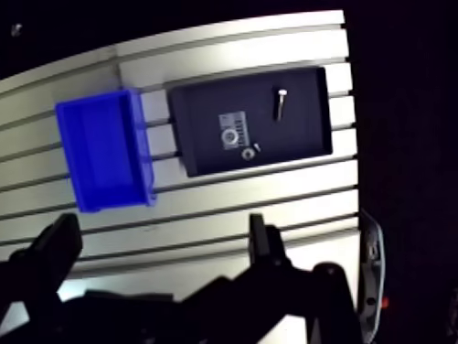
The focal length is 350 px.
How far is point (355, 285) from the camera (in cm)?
58.3
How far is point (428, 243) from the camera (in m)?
1.73
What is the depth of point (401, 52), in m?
1.38
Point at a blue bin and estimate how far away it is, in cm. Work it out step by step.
Pixel: (101, 121)
Opposite edges: (96, 96), (118, 206)
Size in pixels = √((118 − 96)² + (206 − 96)²) = 112 px
Real size ≈ 16.1 cm
Depth = focal length × real size ÷ size in pixels = 350 × 16.1 ÷ 112 = 50.3 cm
